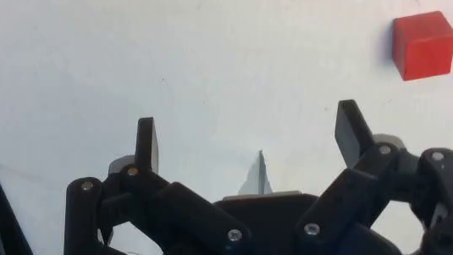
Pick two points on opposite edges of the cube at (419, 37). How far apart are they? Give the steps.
True span ≈ 6.7 cm
Edges: (415, 14), (426, 77)
Span in pixels = √((426 − 415)² + (77 − 14)²) = 64 px
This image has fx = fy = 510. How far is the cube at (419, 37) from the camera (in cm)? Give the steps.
Depth = focal length × true span ÷ span in pixels = 510 × 6.7 ÷ 64 = 53.4 cm
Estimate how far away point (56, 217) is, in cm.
81.3
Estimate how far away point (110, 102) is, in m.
0.648
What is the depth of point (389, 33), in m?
0.575
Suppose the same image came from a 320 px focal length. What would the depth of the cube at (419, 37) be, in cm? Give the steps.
Depth = focal length × true span ÷ span in pixels = 320 × 6.7 ÷ 64 = 33.5 cm
